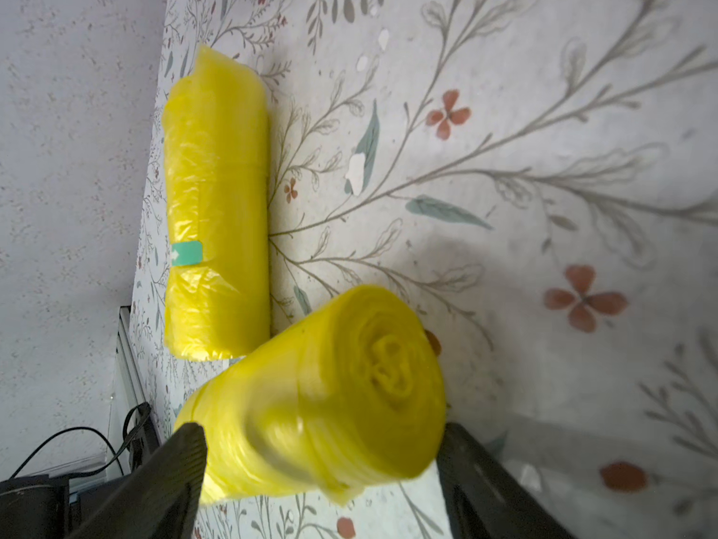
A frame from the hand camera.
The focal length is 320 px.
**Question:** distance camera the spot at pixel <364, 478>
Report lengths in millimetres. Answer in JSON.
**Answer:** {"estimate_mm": 81}

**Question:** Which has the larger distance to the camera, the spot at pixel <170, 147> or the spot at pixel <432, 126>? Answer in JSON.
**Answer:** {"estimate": "spot at pixel <170, 147>"}

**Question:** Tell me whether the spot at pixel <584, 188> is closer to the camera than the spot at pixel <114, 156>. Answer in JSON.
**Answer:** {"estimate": true}

